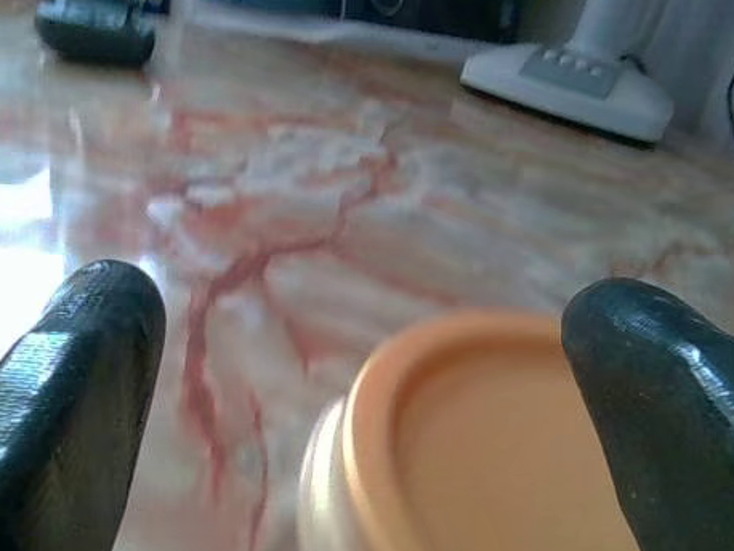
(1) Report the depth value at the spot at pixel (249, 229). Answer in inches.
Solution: 12.8 inches.
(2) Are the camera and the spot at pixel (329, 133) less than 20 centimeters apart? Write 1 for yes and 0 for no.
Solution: 0
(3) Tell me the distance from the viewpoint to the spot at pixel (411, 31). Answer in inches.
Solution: Depth: 38.2 inches.
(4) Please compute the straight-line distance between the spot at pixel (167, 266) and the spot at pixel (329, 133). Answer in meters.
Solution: Best guess: 0.249 meters.
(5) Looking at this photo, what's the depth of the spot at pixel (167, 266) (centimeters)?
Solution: About 27.6 centimeters from the camera.
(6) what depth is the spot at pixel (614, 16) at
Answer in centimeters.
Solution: Looks like 79.6 centimeters.
